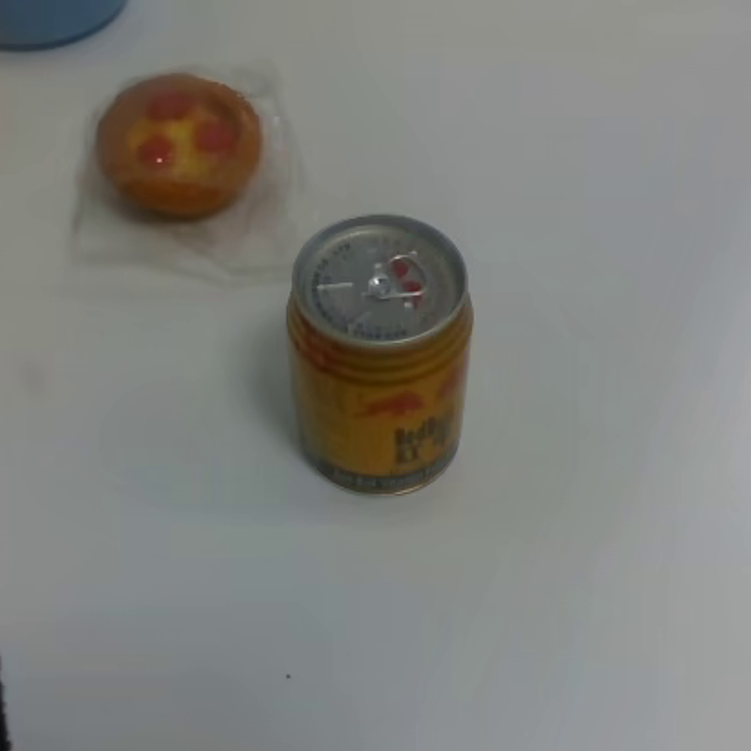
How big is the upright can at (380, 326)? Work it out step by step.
Real size ≈ 10.4 cm
Edge pixels: (380, 216), (380, 493)
Apparent size = 493 − 216 = 277 px
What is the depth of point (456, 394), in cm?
39.9
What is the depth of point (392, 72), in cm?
57.0
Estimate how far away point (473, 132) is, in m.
0.546
